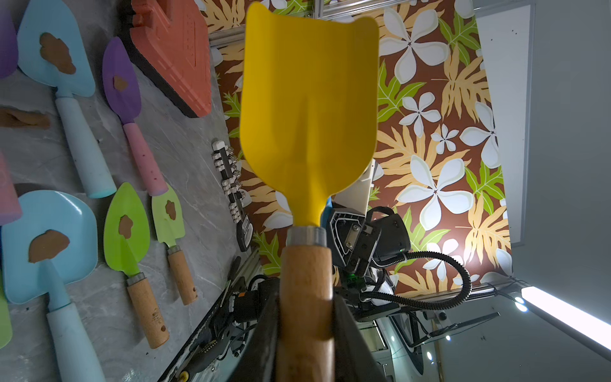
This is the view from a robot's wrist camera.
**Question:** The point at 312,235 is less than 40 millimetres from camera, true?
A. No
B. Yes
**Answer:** A

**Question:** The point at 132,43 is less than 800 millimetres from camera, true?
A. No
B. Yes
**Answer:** B

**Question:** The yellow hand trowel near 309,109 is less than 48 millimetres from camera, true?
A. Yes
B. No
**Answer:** B

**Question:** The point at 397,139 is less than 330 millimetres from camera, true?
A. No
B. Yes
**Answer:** A

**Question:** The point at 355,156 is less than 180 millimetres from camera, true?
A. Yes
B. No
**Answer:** A

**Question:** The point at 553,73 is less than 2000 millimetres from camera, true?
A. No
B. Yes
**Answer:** B

